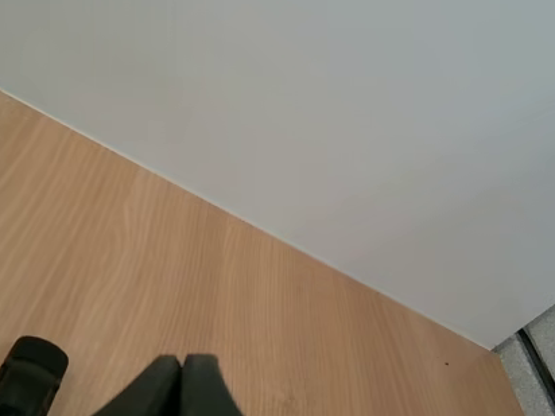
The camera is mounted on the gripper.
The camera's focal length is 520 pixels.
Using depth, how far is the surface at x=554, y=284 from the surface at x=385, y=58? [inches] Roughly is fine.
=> 11
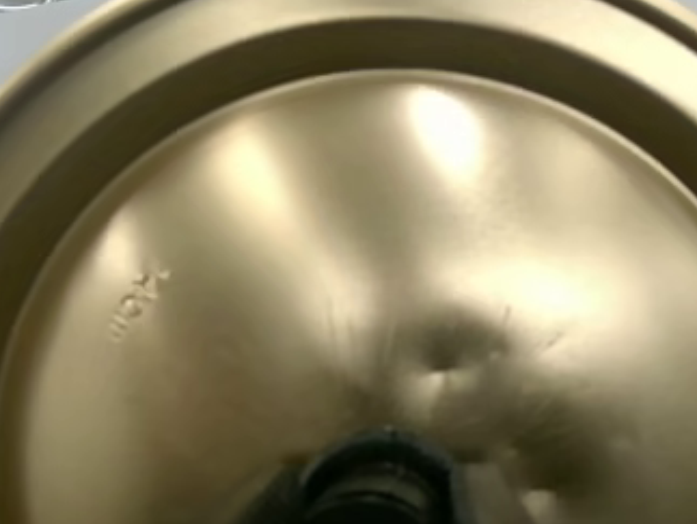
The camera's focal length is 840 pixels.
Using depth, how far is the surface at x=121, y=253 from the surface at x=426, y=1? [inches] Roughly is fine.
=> 3
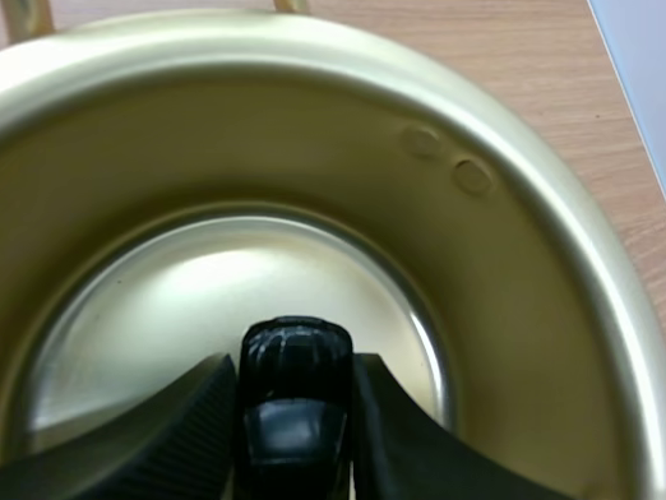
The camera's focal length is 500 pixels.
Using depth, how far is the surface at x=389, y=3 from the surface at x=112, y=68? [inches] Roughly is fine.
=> 5
